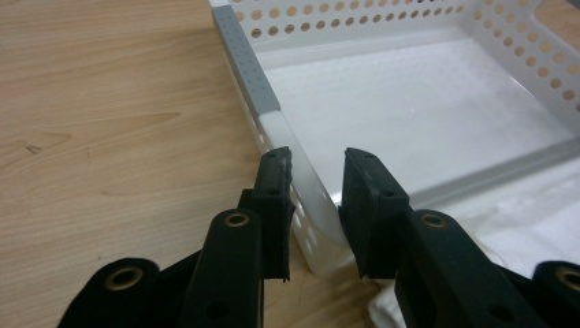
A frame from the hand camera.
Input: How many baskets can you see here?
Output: There is one basket.
Input: From where the camera sits, does pixel 285,305 lie nearer than pixel 458,130? Write 1 for yes and 0 for no.
Output: 1
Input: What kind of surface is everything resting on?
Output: Everything is resting on a light brown surface with a wood-grain look.
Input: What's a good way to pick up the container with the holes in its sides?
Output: Grip it firmly by the rim and keep it level.
